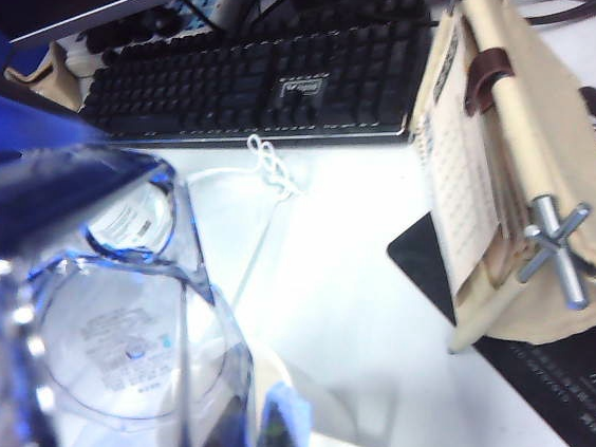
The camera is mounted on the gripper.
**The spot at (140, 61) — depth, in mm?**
598 millimeters.

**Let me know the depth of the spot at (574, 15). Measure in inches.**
16 inches.

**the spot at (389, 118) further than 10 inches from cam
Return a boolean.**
True

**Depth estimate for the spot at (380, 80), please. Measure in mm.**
413 millimeters.

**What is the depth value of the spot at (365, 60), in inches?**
17 inches.

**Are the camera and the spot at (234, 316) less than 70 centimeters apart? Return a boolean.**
True

